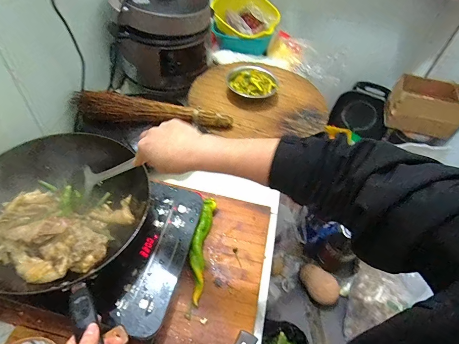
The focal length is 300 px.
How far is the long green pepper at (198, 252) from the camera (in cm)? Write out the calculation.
Edge pixels: (208, 198), (192, 303)
Physical span ≈ 22.3 cm
Span in pixels = √((208 − 192)² + (303 − 198)²) = 106 px
Depth = focal length × physical span ÷ span in pixels = 300 × 22.3 ÷ 106 = 63.1 cm
